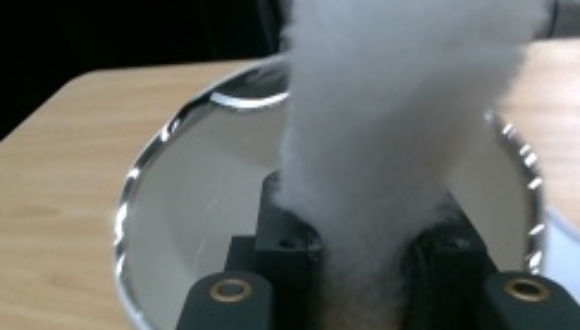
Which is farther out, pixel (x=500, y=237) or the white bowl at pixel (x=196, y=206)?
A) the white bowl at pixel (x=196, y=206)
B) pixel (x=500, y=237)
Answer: A
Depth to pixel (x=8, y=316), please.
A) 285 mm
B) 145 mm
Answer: A
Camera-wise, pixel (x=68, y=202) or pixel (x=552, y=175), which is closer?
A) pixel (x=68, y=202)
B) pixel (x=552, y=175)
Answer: B
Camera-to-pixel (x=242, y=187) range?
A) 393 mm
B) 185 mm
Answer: B
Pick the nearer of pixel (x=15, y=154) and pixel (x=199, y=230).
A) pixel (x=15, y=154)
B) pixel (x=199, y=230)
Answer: B
